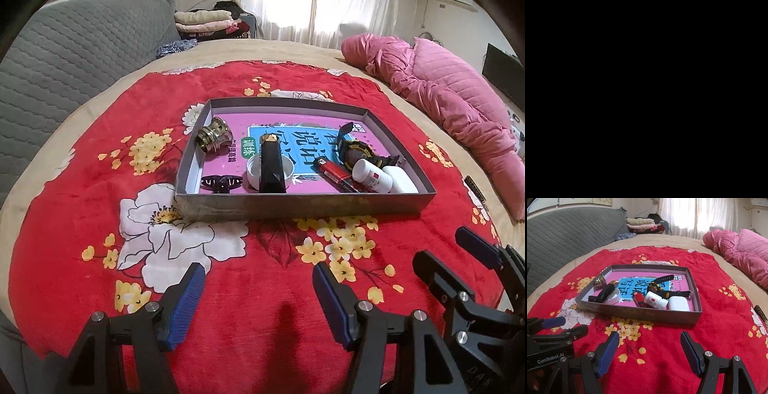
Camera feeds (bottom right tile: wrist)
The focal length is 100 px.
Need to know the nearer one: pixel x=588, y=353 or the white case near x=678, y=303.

pixel x=588, y=353

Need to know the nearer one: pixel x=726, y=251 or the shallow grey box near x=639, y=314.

the shallow grey box near x=639, y=314

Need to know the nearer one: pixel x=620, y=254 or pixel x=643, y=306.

pixel x=643, y=306

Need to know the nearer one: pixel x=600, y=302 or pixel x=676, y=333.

pixel x=676, y=333

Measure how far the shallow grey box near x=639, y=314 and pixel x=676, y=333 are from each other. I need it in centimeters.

8.2 centimetres

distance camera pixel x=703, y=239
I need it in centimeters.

90.9 centimetres

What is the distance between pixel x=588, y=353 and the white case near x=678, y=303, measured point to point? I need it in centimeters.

18.3 centimetres

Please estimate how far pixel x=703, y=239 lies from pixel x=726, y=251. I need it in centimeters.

41.6 centimetres

